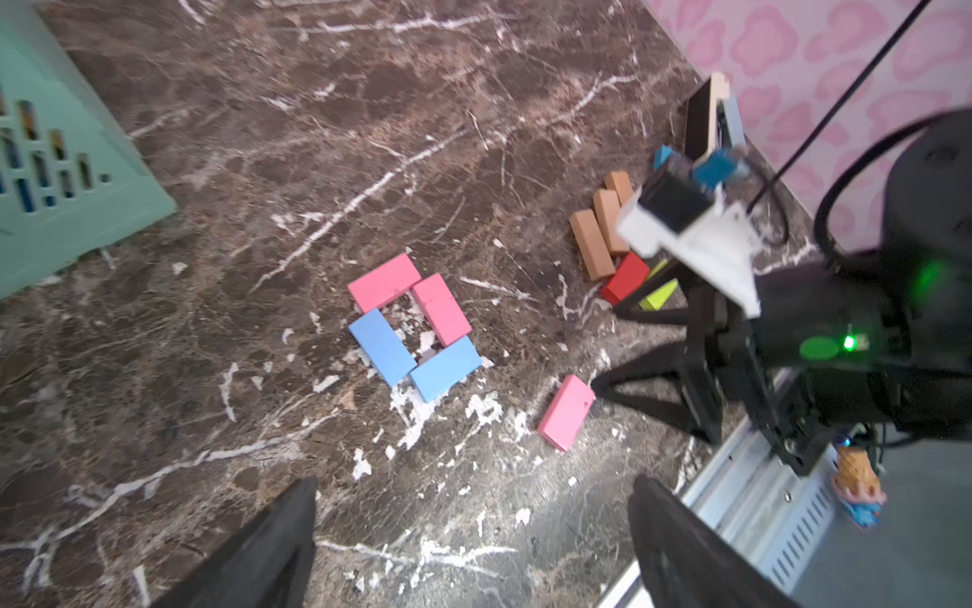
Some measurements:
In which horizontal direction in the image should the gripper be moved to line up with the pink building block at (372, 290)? Left.
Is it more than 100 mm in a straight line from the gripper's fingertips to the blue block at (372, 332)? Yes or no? Yes.
